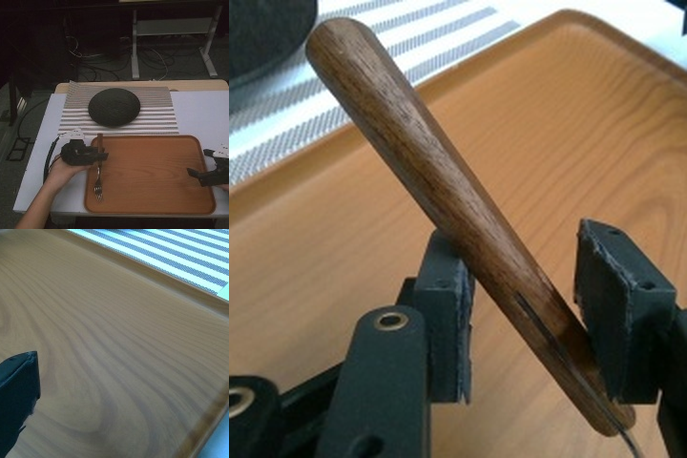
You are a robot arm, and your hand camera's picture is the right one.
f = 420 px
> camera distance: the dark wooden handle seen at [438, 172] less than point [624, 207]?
yes
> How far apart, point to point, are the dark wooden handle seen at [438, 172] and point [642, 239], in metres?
0.162 metres
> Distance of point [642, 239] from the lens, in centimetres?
20.8 centimetres
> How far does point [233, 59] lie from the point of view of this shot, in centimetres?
18.9 centimetres
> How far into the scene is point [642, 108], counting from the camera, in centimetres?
29.4 centimetres
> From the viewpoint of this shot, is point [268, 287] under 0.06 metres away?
no
